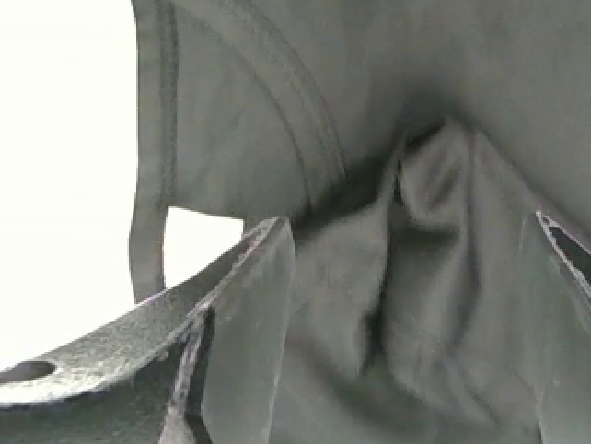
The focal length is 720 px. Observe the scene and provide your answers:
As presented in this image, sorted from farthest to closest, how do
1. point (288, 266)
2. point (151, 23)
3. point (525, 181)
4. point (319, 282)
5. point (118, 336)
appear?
point (319, 282)
point (525, 181)
point (151, 23)
point (288, 266)
point (118, 336)

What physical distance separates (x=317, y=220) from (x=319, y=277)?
24 mm

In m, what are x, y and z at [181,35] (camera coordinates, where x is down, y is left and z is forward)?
(-0.060, 0.036, 0.235)

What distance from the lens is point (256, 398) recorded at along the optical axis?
0.118 metres

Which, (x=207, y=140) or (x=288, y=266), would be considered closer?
(x=288, y=266)

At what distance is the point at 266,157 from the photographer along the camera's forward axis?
25.4cm

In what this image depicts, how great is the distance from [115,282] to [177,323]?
0.632 ft

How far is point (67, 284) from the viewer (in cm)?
28.2

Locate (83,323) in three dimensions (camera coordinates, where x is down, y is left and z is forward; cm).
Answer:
(3.7, 7.7, 29.0)

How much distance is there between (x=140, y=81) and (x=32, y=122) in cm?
3.9

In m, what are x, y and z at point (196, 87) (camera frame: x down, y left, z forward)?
(-0.045, 0.032, 0.243)

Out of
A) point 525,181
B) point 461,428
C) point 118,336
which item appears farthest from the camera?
point 461,428

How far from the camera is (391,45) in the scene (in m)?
0.232

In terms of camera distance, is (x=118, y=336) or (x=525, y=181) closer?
(x=118, y=336)

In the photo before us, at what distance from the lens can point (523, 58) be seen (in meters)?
0.232

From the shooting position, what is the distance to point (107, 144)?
25.4 cm

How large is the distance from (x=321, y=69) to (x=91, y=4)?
7.4 centimetres

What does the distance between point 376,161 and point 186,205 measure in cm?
6.9

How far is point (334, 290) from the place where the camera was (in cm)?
27.7

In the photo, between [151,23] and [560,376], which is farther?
[151,23]

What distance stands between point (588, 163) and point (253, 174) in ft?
0.395

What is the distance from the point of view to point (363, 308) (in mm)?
281

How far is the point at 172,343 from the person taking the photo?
8.8cm
